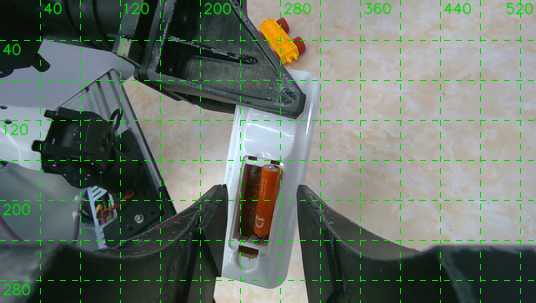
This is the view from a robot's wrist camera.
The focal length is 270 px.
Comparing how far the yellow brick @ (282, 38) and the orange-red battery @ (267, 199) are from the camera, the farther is the yellow brick.
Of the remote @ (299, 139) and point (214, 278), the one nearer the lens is point (214, 278).
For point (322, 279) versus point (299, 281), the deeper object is point (299, 281).
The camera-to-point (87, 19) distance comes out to 17.0 centimetres.
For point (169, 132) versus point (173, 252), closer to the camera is point (173, 252).
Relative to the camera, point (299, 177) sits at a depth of 15.9 centimetres.
